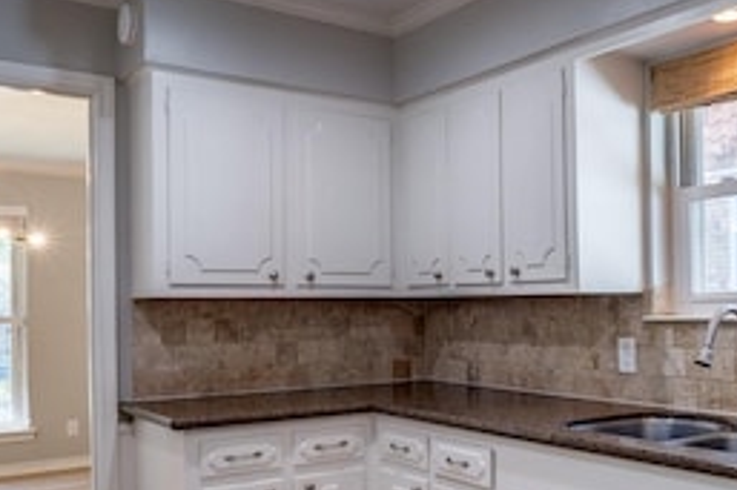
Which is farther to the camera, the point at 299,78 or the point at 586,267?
the point at 299,78

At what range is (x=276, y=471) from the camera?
3.15m

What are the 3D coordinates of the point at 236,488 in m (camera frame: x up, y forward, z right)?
(-0.83, 3.10, -0.42)

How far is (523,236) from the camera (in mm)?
3090

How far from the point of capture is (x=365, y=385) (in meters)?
3.96

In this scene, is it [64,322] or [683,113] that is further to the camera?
[64,322]

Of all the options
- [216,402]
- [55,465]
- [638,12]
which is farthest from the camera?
[55,465]

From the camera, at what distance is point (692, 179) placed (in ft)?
9.47

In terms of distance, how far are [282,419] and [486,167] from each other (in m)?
1.17

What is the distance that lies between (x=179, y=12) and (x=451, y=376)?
1818 millimetres

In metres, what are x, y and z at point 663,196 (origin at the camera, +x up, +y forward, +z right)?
(0.17, 2.95, 1.04)

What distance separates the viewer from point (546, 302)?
3.37 metres

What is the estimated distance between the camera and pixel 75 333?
7.50m

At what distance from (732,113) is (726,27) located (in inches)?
12.7

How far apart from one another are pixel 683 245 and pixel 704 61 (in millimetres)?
620

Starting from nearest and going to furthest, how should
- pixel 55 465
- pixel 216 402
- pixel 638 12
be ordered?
pixel 638 12 → pixel 216 402 → pixel 55 465

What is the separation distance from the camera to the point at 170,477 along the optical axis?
319cm

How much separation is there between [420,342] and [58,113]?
268cm

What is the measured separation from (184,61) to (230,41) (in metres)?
0.20

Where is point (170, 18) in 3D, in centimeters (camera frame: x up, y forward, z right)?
(81, 347, -67)

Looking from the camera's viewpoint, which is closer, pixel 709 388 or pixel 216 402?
pixel 709 388

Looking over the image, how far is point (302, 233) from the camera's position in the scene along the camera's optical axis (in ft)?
12.0

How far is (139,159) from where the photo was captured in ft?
11.6
